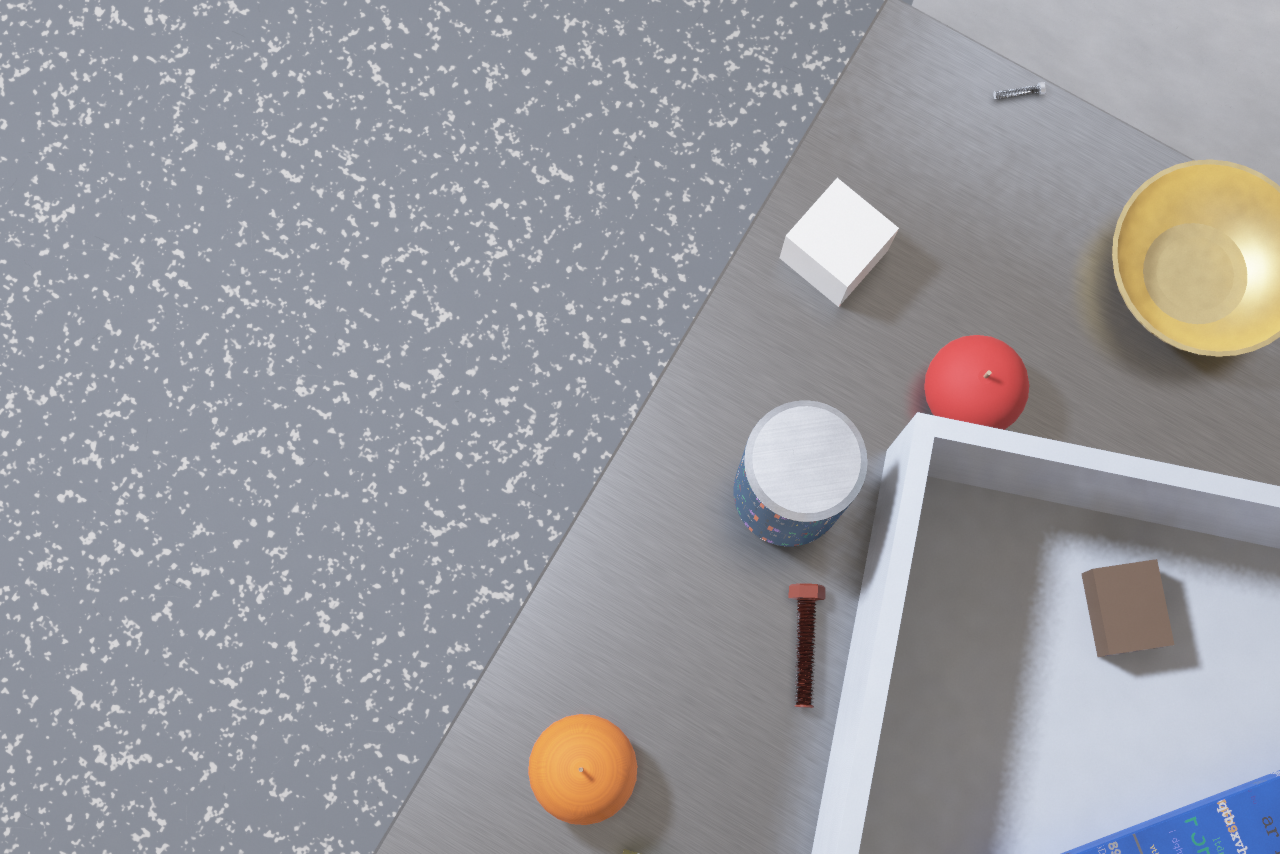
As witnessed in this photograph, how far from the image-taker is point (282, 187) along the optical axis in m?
1.812

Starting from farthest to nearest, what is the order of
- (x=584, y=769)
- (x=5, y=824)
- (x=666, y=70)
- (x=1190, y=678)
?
(x=666, y=70), (x=5, y=824), (x=1190, y=678), (x=584, y=769)

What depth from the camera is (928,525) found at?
106.2cm

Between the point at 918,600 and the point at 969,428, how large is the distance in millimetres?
143

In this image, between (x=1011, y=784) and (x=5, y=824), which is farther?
(x=5, y=824)

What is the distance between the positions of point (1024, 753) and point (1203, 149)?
60.2cm

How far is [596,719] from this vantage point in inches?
39.54

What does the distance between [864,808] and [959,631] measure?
0.170m

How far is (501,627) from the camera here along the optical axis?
1731 millimetres

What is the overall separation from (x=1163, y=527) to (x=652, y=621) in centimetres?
31.0

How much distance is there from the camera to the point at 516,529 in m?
1.748

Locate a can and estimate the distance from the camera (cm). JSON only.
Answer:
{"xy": [799, 472], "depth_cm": 94.7}

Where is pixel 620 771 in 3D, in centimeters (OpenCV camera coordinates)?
(-1.1, 19.2, 98.9)

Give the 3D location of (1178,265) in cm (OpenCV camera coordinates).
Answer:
(33.0, -9.9, 109.0)

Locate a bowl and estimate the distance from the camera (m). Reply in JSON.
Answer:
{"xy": [1203, 257], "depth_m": 1.091}

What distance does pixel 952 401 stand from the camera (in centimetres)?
103.0

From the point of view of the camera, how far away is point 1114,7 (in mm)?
1293

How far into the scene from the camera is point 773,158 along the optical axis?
1818 mm

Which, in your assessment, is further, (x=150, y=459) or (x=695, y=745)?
(x=150, y=459)
